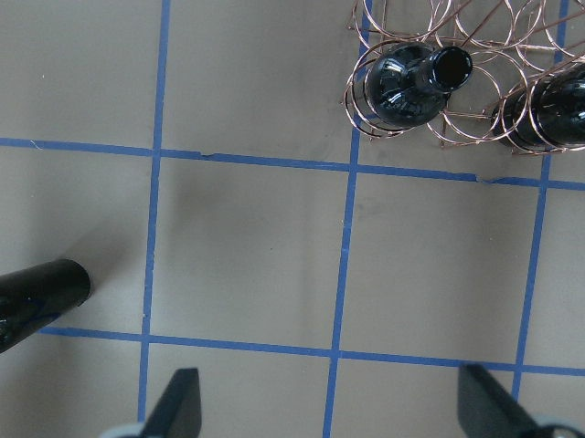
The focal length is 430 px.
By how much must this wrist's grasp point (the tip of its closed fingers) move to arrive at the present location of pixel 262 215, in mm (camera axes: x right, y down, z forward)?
(-51, -62, 372)

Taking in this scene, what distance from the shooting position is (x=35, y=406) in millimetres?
557

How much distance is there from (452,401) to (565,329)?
0.563 feet

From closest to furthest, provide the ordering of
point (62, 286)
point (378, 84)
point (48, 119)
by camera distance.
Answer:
point (378, 84)
point (62, 286)
point (48, 119)

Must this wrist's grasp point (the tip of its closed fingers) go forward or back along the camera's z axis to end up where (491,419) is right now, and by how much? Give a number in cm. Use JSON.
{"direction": "back", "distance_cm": 4.0}

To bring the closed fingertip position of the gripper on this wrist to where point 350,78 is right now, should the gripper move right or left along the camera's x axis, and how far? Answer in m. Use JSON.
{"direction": "right", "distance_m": 0.048}

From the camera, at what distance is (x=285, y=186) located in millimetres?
529

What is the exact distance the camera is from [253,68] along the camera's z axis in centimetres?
51.7

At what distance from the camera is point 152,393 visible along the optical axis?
0.554 m

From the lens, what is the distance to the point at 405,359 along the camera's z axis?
548mm

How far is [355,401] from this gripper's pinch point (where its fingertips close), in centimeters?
43.7

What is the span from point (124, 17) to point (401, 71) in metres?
0.358

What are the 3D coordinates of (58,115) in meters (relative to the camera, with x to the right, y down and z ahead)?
(-0.291, -0.128, 0.524)

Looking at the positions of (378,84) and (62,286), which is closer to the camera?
(378,84)

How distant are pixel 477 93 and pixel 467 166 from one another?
0.089 metres

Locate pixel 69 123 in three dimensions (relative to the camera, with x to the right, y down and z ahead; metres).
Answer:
(-0.277, -0.118, 0.524)

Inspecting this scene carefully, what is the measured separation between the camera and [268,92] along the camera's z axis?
519 mm

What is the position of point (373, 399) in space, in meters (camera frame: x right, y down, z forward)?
(0.103, 0.235, 0.552)

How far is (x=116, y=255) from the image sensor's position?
53.9cm

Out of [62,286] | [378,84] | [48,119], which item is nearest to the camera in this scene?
[378,84]

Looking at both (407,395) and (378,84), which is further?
(407,395)

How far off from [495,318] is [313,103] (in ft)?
1.174

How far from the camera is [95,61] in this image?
1.697 feet

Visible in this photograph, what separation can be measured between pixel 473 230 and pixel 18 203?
0.572 meters

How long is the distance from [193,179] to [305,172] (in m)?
0.140

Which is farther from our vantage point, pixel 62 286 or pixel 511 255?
pixel 511 255

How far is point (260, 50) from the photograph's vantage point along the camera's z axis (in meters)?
0.515
